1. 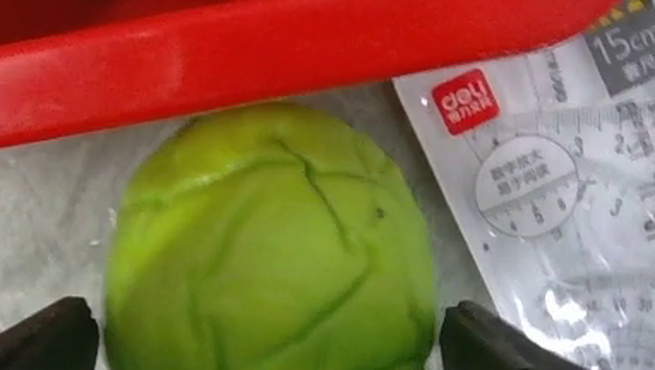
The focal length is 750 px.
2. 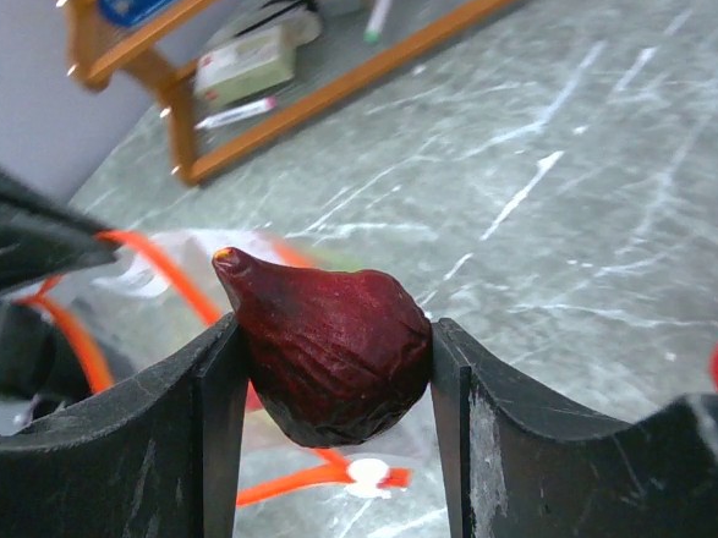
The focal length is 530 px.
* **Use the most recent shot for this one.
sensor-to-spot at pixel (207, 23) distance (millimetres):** 691
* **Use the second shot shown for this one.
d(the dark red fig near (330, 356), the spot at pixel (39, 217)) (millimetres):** 184
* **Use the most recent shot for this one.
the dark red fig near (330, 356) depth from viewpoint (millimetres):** 124
